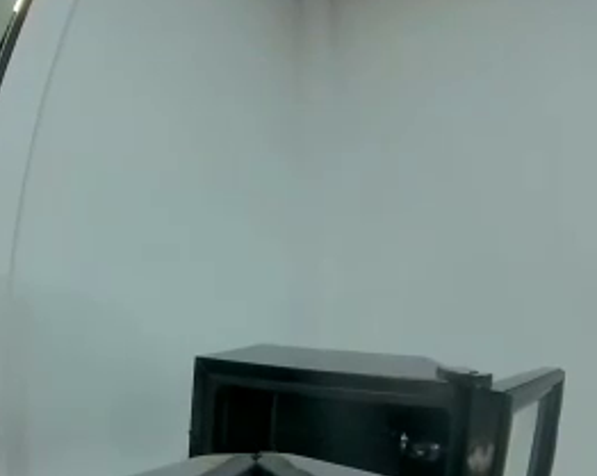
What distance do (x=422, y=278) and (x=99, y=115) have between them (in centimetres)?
99.3

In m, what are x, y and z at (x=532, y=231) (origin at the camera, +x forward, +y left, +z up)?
(0.887, -0.651, 0.034)

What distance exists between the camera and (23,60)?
0.581 metres

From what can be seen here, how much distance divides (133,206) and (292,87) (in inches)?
35.30

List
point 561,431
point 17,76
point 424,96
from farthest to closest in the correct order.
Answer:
point 424,96 > point 561,431 > point 17,76

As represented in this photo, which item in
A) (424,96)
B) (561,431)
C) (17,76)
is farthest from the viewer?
(424,96)

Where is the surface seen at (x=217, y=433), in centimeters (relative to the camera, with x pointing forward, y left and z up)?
(41.4, 10.8, -26.8)

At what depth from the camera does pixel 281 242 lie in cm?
123.3

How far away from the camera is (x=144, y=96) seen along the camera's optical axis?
2.764 feet

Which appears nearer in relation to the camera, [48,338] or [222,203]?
[48,338]

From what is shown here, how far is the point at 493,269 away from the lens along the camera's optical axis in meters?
0.926

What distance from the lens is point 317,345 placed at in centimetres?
115.5

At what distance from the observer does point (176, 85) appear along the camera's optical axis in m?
0.932

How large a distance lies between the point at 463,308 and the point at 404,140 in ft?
1.899

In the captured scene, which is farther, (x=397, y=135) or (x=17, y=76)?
(x=397, y=135)

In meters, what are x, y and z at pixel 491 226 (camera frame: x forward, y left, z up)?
(0.954, -0.558, 0.044)

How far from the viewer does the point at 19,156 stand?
1.868 feet

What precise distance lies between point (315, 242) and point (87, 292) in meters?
0.789

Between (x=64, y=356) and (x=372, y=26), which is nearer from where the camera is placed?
(x=64, y=356)

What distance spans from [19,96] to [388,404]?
87.9 cm

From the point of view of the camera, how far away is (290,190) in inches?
51.56

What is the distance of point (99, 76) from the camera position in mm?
741

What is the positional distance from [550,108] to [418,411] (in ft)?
3.244
